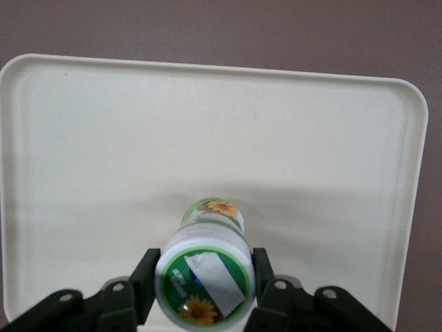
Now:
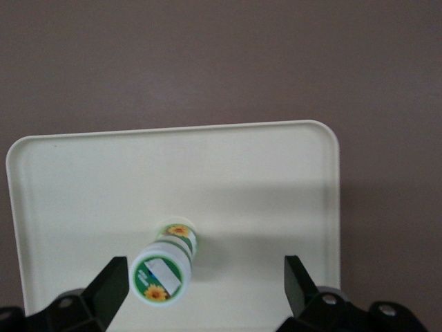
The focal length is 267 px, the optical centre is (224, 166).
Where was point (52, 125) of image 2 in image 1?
[64, 46]
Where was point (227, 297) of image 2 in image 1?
hidden
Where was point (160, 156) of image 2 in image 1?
[202, 103]
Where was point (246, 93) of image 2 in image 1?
[321, 36]
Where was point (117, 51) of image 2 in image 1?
out of view
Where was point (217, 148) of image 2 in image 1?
[276, 101]
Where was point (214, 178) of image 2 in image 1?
[267, 140]
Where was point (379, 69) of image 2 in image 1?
out of view
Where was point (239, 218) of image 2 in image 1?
[292, 193]
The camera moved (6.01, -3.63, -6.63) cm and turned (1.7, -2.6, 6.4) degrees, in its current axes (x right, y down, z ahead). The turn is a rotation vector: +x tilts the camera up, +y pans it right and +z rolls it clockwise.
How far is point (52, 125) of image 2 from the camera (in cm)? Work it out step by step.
Match in image 1: (64, 46)
Lens distortion: small
Without the rotation = (64, 46) rotated by (-1.7, 2.6, -6.4) degrees = (70, 75)
Disparity in y = 75 - 125 = -50 px
Pixels from centre = 75 - 166 = -91 px
Depth = (focal length × move down - pixels from centre × move ahead) / disparity = (267 × (-3.63) - (-91) × (-6.63)) / (-50) = (-969.21 - 603.33) / (-50) = -1572.54 / (-50) = 31.5 cm
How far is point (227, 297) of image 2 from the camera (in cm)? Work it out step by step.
Match in image 1: hidden, so can't triangulate
Estimated depth ≈ 32.1 cm
